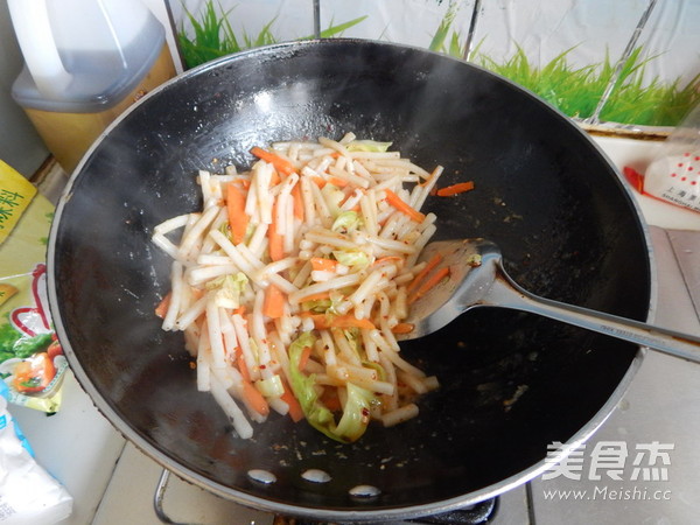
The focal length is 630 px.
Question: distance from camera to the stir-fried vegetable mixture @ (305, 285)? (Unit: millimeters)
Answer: 409 mm.

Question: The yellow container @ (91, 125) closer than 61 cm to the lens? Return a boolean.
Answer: True

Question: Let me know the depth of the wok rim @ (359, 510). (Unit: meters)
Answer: 0.288 m.

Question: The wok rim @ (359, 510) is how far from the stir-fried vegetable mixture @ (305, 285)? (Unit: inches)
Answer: 6.3 in.

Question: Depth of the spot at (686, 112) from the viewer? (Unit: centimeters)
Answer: 49.9 cm.

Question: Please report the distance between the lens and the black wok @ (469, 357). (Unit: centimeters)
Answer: 39.8 cm.

